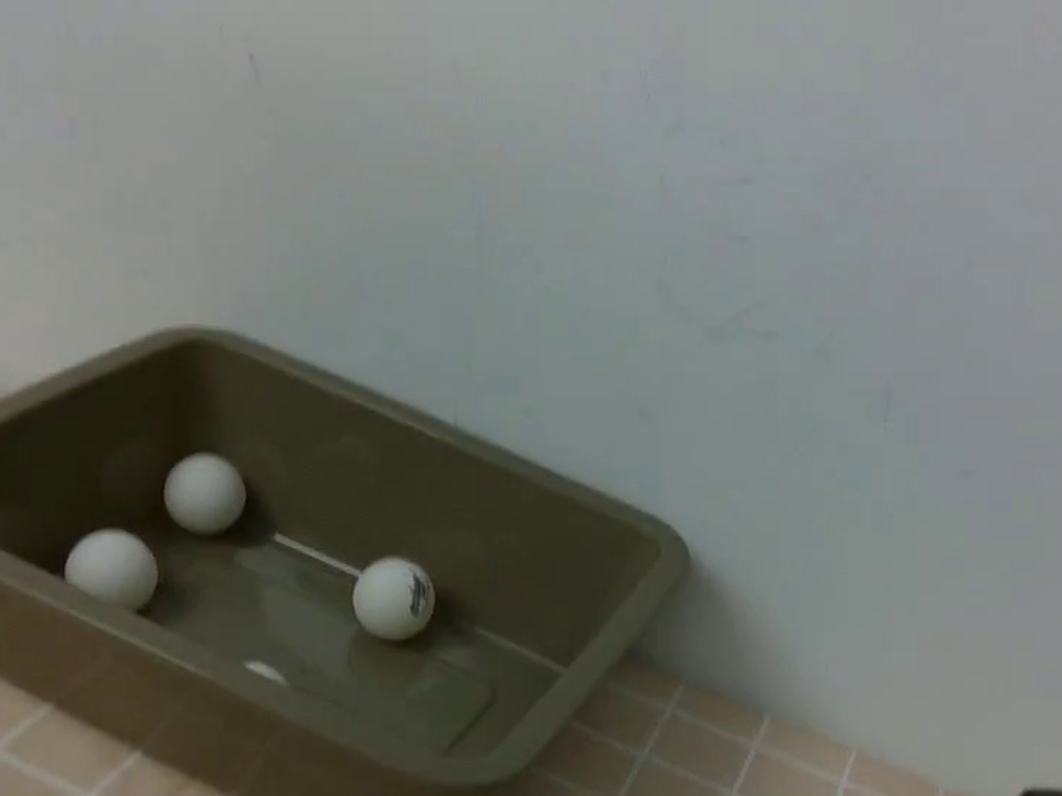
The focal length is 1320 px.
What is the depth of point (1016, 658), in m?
0.645
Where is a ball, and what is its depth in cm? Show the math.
Position in the image: (207, 493)
Edges: (175, 465), (233, 523)
Apparent size = √((233 − 175)² + (523 − 465)²) = 82 px
Real size ≈ 4.1 cm
Depth = focal length × real size / apparent size = 1320 × 4.1 / 82 = 66.0 cm
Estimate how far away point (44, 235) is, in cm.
71.8
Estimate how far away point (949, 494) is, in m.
0.617
